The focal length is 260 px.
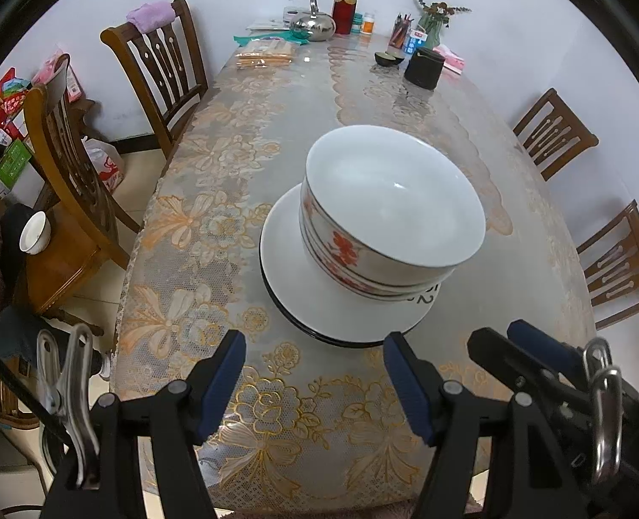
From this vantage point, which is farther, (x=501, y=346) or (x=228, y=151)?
(x=228, y=151)

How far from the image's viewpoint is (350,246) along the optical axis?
0.426 ft

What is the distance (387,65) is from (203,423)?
811mm

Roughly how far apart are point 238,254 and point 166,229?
0.10m

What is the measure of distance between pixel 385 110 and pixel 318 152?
38.3cm

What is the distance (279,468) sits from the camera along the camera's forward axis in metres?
0.18

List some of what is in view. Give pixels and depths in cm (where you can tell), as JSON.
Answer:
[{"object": "black pot", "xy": [424, 68], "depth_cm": 48.8}, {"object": "red bottle", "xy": [344, 7]}, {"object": "purple cloth", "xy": [151, 15]}, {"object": "steel kettle", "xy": [314, 23]}, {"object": "lace-patterned tablecloth", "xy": [222, 215]}]

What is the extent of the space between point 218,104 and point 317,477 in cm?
56.3

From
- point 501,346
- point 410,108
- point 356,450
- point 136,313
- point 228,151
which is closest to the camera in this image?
point 501,346

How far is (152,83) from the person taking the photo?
0.60 m

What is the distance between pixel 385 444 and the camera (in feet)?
0.66

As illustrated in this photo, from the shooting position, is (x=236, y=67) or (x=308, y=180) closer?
(x=308, y=180)

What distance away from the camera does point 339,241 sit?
13.4cm

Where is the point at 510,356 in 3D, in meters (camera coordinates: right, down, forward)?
(0.087, 0.043, 0.089)

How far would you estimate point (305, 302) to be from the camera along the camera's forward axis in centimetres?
20.6

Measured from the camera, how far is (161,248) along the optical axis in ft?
0.84

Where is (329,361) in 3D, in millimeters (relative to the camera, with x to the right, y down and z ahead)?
(10, 96, 231)

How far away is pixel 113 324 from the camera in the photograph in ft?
2.77
